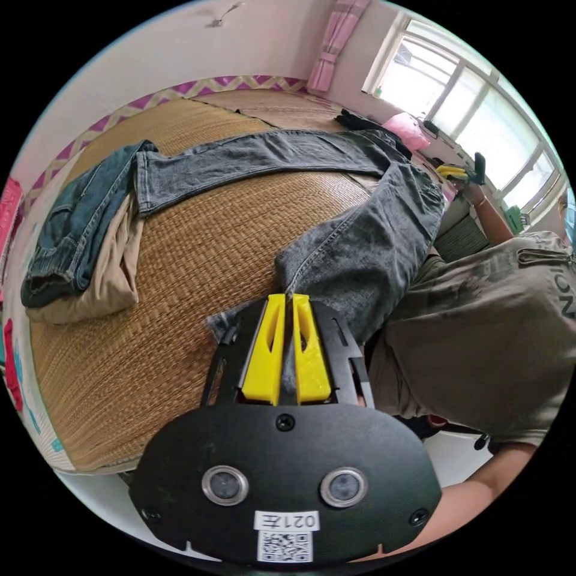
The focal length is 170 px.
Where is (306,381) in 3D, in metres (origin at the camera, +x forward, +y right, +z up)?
(0.066, 0.007, -0.038)

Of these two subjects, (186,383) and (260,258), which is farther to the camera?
(260,258)

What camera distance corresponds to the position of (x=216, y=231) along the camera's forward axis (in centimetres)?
27.0

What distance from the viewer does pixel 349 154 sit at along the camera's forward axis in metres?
0.49

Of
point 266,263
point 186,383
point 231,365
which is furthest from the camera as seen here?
point 266,263

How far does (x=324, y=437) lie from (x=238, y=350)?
55 mm

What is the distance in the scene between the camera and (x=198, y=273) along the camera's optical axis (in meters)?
0.24

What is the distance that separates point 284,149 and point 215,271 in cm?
43.9

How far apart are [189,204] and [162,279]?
0.540ft

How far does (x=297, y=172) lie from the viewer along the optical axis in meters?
0.37

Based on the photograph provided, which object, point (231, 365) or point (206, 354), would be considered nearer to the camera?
point (231, 365)

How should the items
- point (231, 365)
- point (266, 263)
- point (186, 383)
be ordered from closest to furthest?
point (231, 365), point (186, 383), point (266, 263)

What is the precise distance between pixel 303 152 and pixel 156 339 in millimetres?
621

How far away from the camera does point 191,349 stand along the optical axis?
0.21 meters

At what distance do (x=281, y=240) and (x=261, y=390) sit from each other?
0.26m

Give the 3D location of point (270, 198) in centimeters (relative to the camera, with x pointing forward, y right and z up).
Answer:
(31.9, -4.2, 19.8)

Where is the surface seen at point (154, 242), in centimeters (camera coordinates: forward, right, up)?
(23.9, -24.7, 9.1)

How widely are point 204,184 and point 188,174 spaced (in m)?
0.07

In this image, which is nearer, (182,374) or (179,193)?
(182,374)

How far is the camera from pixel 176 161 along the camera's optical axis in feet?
0.97

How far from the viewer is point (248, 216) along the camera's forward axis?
0.29 meters

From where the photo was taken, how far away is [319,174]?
1.293 feet

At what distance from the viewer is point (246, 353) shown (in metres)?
0.08
